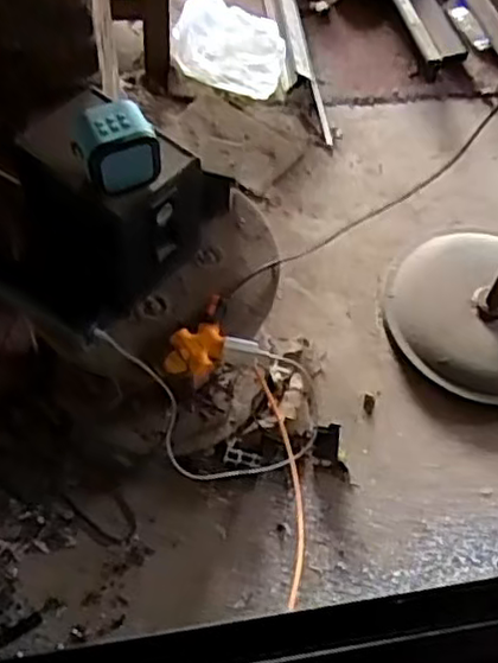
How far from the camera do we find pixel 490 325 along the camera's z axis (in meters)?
1.491

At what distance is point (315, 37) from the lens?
76.27 inches

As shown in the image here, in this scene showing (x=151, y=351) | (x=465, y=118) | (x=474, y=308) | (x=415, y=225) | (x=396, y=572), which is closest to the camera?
(x=151, y=351)

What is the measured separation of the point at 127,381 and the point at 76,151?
1.049 ft

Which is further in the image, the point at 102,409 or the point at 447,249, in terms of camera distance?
the point at 447,249

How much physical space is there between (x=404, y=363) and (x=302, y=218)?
1.332 feet

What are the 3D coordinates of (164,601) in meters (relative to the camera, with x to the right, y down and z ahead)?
(-0.136, 0.435, 1.275)

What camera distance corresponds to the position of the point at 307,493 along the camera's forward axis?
4.435 ft

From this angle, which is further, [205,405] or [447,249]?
[447,249]

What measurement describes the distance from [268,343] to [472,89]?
3.110 feet

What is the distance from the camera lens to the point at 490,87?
6.292 ft

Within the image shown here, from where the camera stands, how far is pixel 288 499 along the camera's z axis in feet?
4.406

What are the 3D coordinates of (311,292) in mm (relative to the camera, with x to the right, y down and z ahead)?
(128, -81, 1584)

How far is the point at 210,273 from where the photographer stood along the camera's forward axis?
3.930 ft

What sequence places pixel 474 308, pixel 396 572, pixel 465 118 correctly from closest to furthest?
pixel 396 572 → pixel 474 308 → pixel 465 118

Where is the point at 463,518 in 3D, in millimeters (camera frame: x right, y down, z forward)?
(373, 326, 1346)

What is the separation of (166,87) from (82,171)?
38.97 inches

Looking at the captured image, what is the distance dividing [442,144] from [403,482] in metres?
0.876

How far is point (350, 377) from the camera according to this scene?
1.472 m

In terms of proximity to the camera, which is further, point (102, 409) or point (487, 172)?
point (487, 172)

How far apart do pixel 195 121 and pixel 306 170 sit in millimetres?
294

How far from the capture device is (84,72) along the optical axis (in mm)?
1181

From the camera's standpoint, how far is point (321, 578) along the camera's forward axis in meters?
1.284
